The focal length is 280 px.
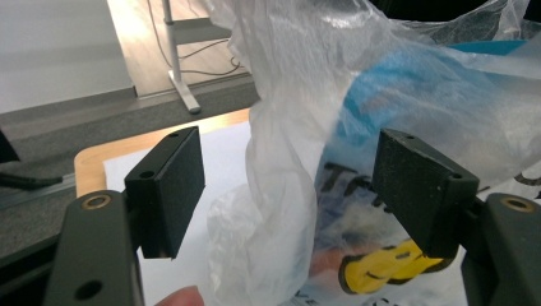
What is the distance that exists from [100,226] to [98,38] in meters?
1.659

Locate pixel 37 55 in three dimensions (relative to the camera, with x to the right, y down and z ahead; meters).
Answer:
(-1.084, -0.456, 1.279)

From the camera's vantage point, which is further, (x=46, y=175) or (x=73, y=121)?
(x=73, y=121)

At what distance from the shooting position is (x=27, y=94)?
1.350 meters

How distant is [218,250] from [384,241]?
0.190 metres

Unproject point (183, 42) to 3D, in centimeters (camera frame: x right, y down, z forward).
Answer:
(-53.4, -67.6, 168.5)

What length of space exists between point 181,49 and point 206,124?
196.6 cm

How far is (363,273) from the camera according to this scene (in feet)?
0.663

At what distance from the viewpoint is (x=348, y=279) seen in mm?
207

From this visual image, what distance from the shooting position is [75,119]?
4.791 feet

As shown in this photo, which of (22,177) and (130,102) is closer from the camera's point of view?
(22,177)

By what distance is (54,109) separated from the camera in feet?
4.743

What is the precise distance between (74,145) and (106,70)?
0.449 meters

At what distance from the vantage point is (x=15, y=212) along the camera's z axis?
3.431ft

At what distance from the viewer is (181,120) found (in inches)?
60.78

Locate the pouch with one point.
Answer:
[414,89]

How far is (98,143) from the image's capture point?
135.2 centimetres

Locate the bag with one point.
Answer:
(281, 115)

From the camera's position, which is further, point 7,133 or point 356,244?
point 7,133
